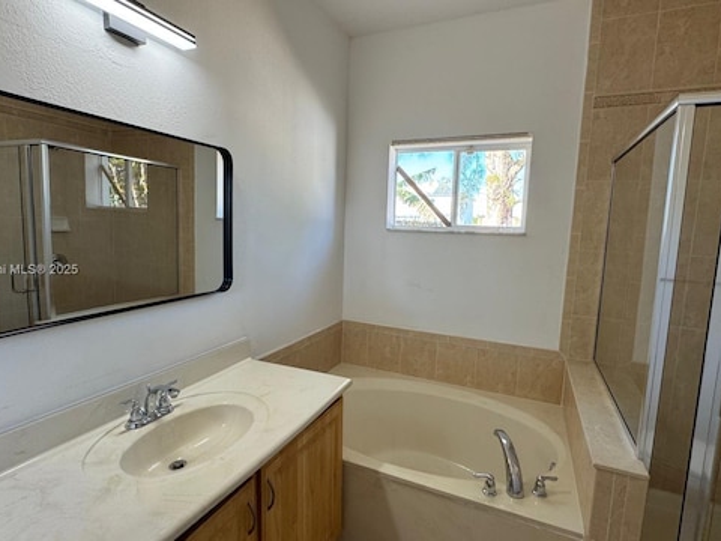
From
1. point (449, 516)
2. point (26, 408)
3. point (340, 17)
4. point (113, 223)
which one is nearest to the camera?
point (26, 408)

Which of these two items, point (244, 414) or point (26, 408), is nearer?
point (26, 408)

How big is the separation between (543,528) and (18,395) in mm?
1765

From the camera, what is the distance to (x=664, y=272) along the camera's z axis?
52.7 inches

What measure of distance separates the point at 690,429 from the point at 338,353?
1.94 m

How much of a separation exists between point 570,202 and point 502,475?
1.54 metres

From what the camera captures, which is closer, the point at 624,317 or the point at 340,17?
the point at 624,317

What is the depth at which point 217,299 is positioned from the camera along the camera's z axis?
1.69 m

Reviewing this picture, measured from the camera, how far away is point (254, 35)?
1.77 m

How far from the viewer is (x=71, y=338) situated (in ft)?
3.81

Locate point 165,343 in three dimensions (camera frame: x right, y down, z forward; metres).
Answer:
(-0.73, 0.27, 1.46)

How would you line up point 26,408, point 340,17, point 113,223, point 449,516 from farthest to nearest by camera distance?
point 340,17, point 449,516, point 113,223, point 26,408

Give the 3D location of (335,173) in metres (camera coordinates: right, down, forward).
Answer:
(-0.16, -0.63, 2.53)

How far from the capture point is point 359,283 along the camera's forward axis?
8.91 feet

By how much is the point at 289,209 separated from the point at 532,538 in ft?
5.97

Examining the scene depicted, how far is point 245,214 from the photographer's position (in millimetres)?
1795

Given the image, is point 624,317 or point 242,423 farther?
point 624,317

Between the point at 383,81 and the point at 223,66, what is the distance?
1.20 m

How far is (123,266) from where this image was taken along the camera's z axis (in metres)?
1.32

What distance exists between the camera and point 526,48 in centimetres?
213

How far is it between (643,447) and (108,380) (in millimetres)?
1832

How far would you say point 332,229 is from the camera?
2.56 meters

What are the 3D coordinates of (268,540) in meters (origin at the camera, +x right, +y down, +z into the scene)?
(-0.28, 0.83, 1.20)
